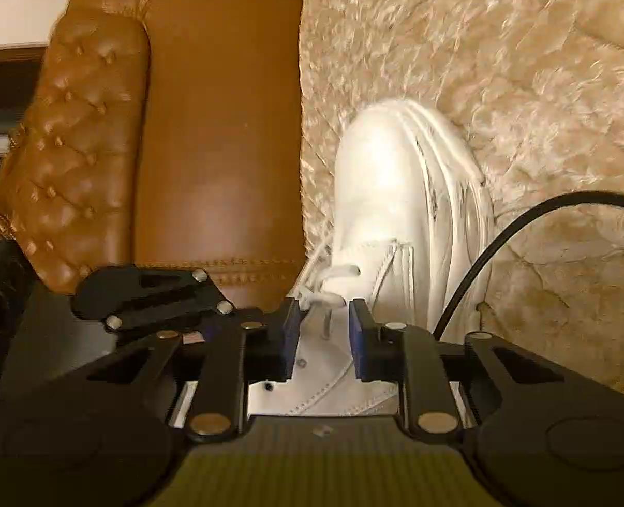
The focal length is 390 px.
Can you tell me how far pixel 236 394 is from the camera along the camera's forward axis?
68mm

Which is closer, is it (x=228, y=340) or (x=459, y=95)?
(x=228, y=340)

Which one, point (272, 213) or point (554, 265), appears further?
point (272, 213)

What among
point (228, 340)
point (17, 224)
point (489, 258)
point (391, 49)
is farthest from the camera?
point (17, 224)

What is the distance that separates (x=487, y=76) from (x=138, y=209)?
1.647 ft

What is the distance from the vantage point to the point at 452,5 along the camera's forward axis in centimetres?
21.9

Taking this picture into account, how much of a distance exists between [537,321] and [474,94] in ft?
0.47

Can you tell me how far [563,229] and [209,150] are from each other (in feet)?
1.53

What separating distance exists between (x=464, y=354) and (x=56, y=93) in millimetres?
790

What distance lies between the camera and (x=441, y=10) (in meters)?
0.23

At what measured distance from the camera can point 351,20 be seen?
0.36 meters

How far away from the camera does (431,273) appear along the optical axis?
0.629ft

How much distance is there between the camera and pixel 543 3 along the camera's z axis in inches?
5.91

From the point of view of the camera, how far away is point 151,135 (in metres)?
0.54

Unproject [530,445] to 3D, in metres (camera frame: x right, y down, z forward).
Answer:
(0.035, 0.032, 0.050)

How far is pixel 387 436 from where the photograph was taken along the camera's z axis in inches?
2.25

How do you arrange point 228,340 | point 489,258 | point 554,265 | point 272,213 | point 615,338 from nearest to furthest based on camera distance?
point 228,340
point 615,338
point 554,265
point 489,258
point 272,213

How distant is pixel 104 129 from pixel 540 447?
0.67m

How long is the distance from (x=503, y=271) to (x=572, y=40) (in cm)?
13.4

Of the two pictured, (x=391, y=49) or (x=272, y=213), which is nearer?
(x=391, y=49)

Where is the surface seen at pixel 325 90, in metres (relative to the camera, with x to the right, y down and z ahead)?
(0.015, -0.196, 0.437)

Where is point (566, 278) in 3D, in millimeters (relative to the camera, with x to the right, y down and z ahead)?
(124, 14, 159)

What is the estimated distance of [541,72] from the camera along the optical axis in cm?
16.3
